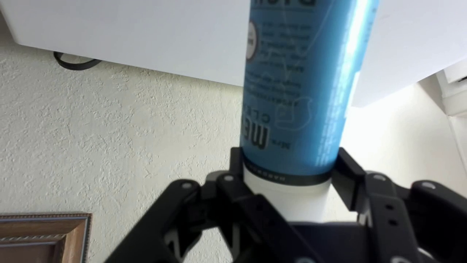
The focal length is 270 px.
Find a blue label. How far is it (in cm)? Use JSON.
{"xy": [308, 34], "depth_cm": 10.8}
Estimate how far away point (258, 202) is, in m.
0.097
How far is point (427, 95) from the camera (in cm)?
85.9
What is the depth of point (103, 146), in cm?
41.4
